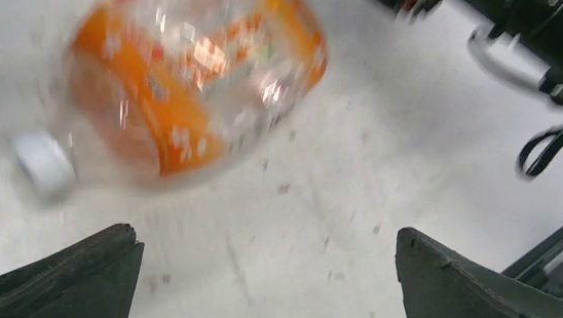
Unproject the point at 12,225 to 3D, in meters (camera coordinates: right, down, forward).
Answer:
(-0.145, 0.036, 0.236)

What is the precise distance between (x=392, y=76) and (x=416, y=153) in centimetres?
7.8

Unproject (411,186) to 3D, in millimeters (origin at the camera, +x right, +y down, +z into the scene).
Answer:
(120, 26, 411)

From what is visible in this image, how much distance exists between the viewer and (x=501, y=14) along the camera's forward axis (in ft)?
0.888

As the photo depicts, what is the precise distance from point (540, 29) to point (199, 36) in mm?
198

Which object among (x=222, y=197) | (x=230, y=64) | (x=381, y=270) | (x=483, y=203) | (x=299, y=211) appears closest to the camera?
(x=230, y=64)

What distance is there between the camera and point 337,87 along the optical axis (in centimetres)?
39.1

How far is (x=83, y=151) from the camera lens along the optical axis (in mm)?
266

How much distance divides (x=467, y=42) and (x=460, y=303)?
491 millimetres

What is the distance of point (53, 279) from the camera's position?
0.306ft

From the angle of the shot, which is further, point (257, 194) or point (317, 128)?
point (317, 128)

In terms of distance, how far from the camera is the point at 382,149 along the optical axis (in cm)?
40.2

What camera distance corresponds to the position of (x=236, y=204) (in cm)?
31.1

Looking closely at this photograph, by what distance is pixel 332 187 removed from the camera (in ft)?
1.184

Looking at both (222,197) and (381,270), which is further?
(381,270)

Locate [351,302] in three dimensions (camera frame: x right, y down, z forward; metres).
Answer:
(0.055, 0.112, 0.343)

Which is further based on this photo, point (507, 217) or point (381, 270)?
point (507, 217)

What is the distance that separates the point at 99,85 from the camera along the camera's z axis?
232mm

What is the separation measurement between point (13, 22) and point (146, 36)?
0.313ft

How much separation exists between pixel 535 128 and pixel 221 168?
44.3 cm

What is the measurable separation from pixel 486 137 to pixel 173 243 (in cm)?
37.6

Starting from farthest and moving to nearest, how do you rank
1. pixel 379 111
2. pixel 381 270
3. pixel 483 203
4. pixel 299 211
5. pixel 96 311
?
pixel 483 203 → pixel 379 111 → pixel 381 270 → pixel 299 211 → pixel 96 311

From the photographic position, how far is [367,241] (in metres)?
0.366
